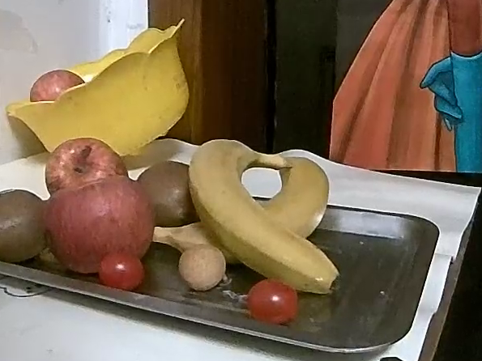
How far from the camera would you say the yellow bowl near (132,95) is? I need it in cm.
Roughly 58.3 centimeters.
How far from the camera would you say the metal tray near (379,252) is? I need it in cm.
Roughly 39.0 centimeters.
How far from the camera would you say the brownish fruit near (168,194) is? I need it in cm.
Roughly 42.4 centimeters.
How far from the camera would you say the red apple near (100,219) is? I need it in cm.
Roughly 35.6 centimeters.
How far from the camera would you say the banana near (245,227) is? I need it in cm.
Roughly 34.6 centimeters.
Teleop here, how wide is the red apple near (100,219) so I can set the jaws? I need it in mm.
I'd say 44 millimeters.
